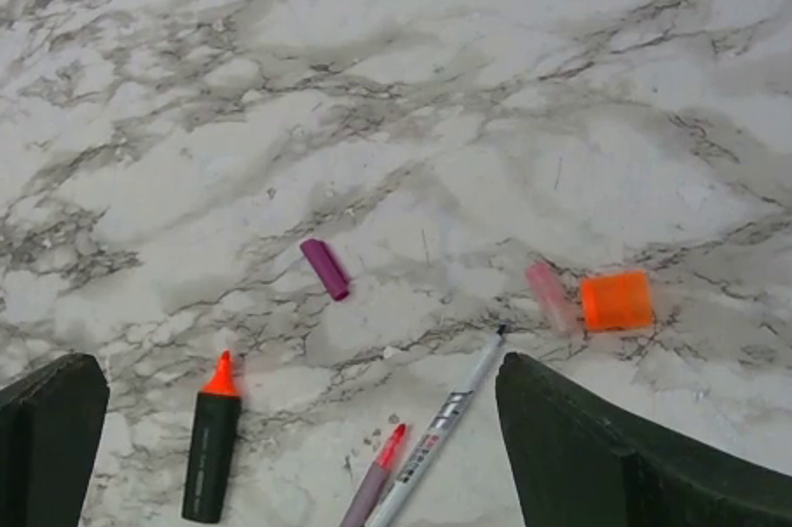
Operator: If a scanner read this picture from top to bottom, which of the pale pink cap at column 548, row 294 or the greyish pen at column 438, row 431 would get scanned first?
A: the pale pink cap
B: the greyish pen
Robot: A
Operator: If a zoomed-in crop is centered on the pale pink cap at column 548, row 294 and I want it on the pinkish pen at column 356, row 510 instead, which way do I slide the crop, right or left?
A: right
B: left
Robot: B
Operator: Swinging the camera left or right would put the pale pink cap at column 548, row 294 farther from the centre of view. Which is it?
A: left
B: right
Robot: A
